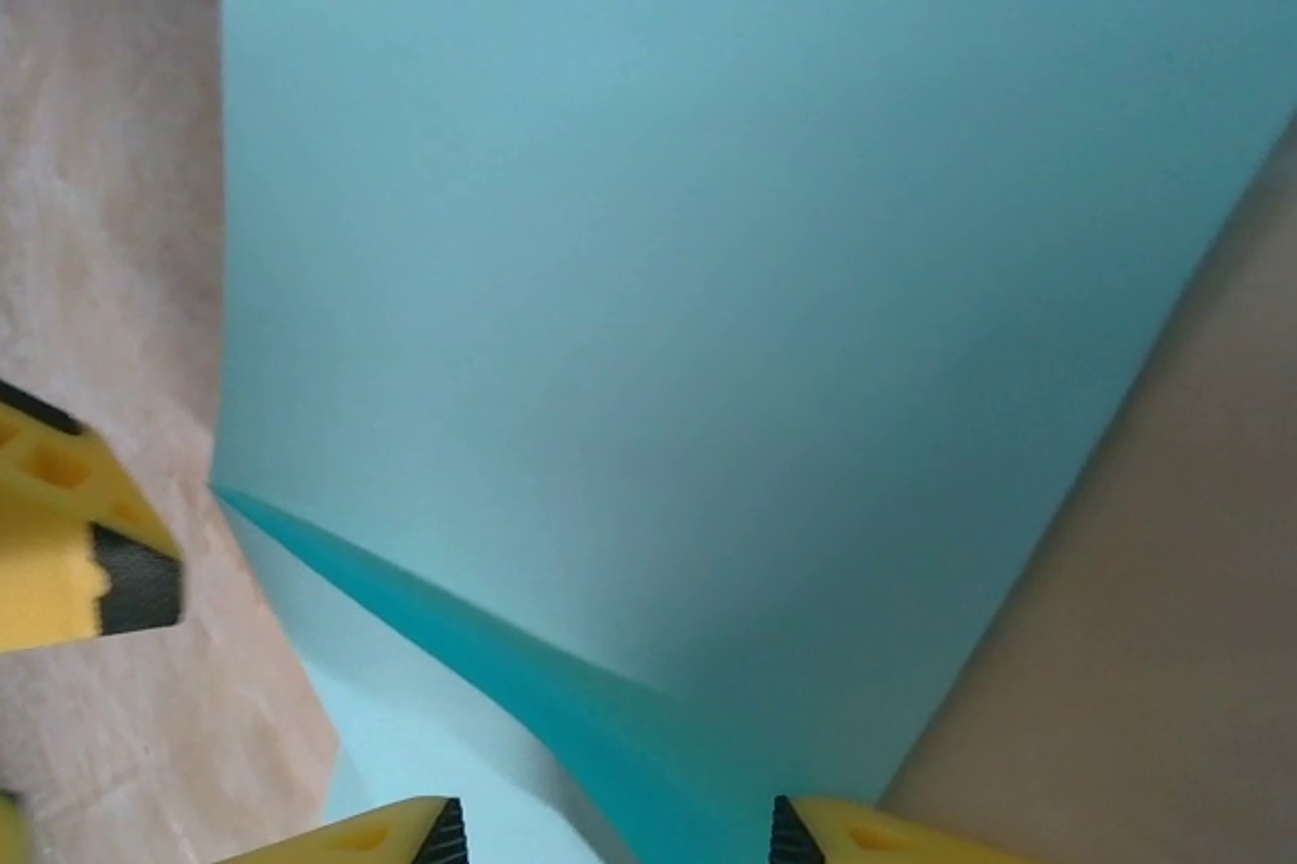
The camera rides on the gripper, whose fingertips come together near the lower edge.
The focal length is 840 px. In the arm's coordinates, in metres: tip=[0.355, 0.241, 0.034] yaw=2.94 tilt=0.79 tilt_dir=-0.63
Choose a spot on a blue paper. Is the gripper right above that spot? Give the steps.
Blue paper: at (687, 346)
Going straight down, the gripper lands at: (736, 771)
Error right in the image ≈ -0.008 m
Error up in the image ≈ 0.054 m
Image right, in the arm's axes = (cos(yaw), sin(yaw)) = (cos(2.94), sin(2.94)) = (-0.980, 0.200)
Image up, in the arm's axes = (-sin(yaw), cos(yaw)) = (-0.200, -0.980)
Move = error right × image right + error up × image up = -0.008 × (-0.980, 0.200) + 0.054 × (-0.200, -0.980) = (-0.003, -0.055) m
Goal = tip + move = (0.355, 0.241) + (-0.003, -0.055) = (0.352, 0.186) m
Length of the move = √((-0.003)² + (-0.055)²) = 0.055 m
Lined up (within 0.02 m)? 0.055 ≥ 0.02, so no
